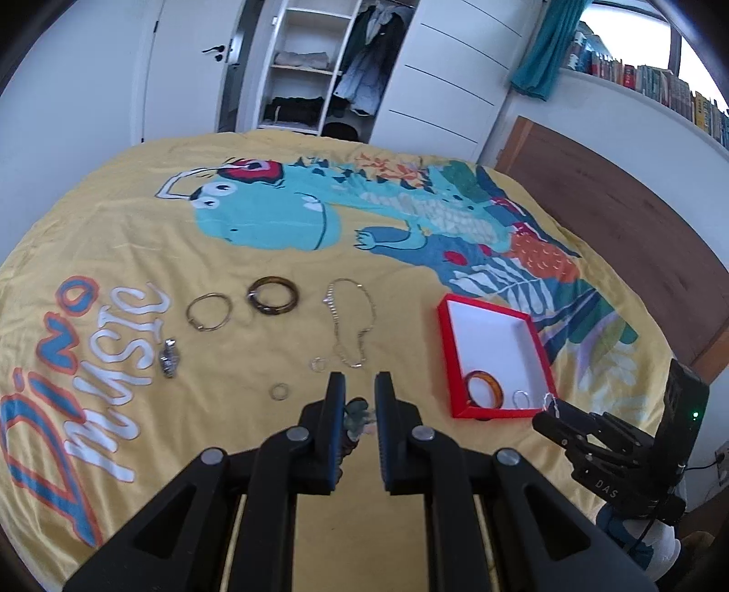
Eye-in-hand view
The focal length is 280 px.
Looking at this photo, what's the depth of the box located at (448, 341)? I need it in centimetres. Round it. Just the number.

41

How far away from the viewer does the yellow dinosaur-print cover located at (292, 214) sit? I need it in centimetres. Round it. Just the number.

57

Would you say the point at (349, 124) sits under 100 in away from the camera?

Yes.

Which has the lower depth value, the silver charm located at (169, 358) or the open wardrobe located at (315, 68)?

silver charm

